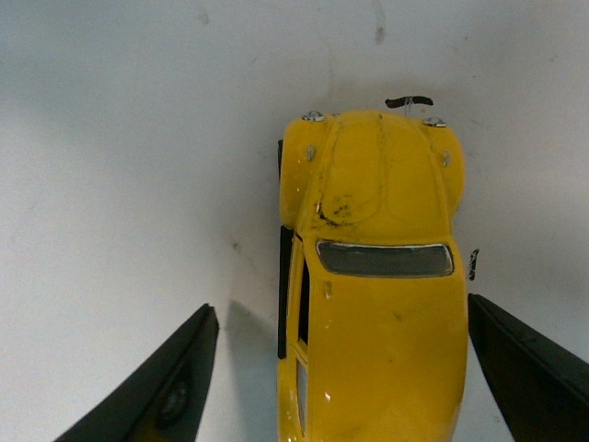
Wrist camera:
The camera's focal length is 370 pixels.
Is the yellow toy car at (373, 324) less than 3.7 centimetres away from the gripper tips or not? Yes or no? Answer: yes
